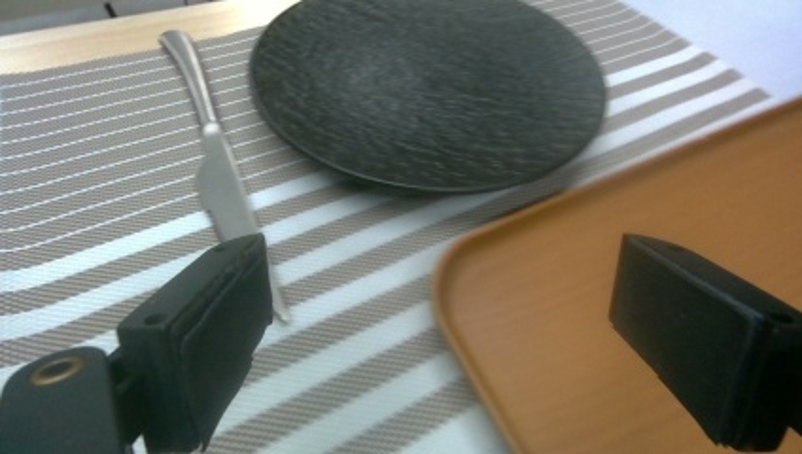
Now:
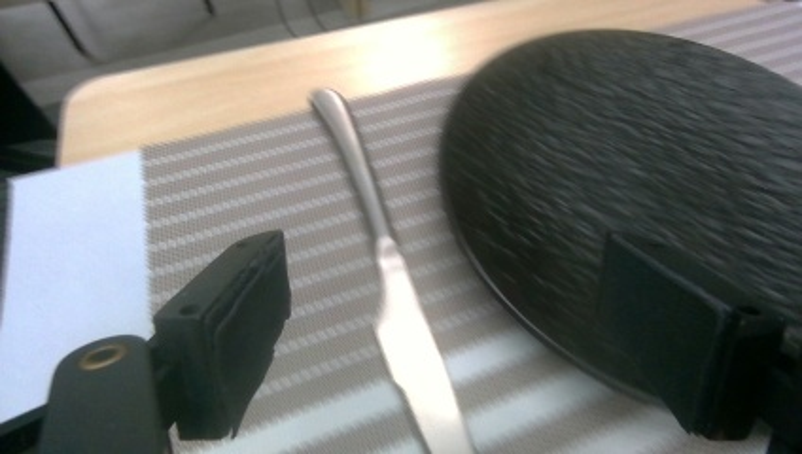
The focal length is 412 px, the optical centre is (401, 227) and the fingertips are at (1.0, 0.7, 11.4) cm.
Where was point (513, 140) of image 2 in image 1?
[319, 52]
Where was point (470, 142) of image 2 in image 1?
[279, 51]
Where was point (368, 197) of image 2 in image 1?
[201, 100]
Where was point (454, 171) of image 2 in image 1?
[265, 69]
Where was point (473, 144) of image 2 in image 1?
[282, 52]
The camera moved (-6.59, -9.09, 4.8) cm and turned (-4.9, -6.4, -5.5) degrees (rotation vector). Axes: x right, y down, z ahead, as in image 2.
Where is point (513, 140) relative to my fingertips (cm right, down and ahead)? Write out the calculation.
Same point in image 1: (319, 52)
Lens distortion: small
Without the rotation = (319, 52) rotated by (4.9, 6.4, 5.5) degrees = (383, 6)
Parallax in y = 6 - 140 = -134 px
Pixels from centre = 6 - 227 = -221 px
Depth = (focal length * move down - pixels from centre * move ahead) / parallax = (412 * (-9.09) - (-221) * 4.8) / (-134) = (-3745.08 - (-1060.8)) / (-134) = -2684.28 / (-134) = 20.0 cm
Right of the camera = (x - centre x) * depth / focal length = (513 - 401) * 20.0 / 412 = 5.4 cm
Down from the camera = (y - centre y) * depth / focal length = (140 - 227) * 20.0 / 412 = -4.2 cm
From the fingertips = (right, down, depth) - fingertips = (5.4, -4.2, 20.0) - (1.0, 0.7, 11.4) = (4.4, -4.9, 8.6) cm
Is that point where the fingertips would close? no
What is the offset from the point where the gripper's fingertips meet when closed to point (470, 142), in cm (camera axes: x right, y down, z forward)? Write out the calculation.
Same point in image 1: (279, 51)
Lens distortion: small
Without the rotation = (279, 51) rotated by (4.9, 6.4, 5.5) degrees = (343, 4)
Parallax in y = 4 - 142 = -138 px
Pixels from centre = 4 - 227 = -223 px
Depth = (focal length * move down - pixels from centre * move ahead) / parallax = (412 * (-9.09) - (-223) * 4.8) / (-138) = (-3745.08 - (-1070.4)) / (-138) = -2674.68 / (-138) = 19.4 cm
Right of the camera = (x - centre x) * depth / focal length = (470 - 401) * 19.4 / 412 = 3.2 cm
Down from the camera = (y - centre y) * depth / focal length = (142 - 227) * 19.4 / 412 = -4.0 cm
From the fingertips = (right, down, depth) - fingertips = (3.2, -4.0, 19.4) - (1.0, 0.7, 11.4) = (2.2, -4.7, 8.0) cm
Is that point where the fingertips would close? no
